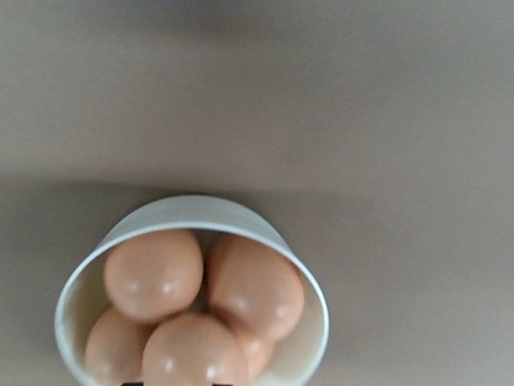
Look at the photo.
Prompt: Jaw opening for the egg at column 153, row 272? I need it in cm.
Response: Approximately 3.9 cm.

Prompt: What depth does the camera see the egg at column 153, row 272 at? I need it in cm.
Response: About 19.3 cm.

